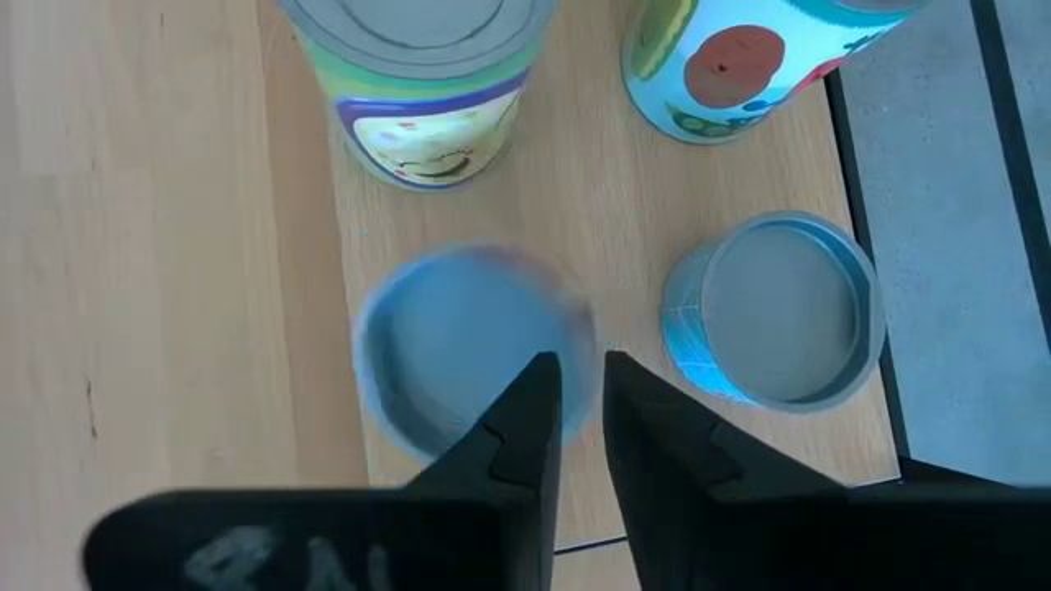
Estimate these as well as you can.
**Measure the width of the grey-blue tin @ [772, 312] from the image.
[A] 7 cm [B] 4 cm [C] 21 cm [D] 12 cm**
[A] 7 cm

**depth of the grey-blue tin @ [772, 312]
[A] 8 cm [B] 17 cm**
[B] 17 cm

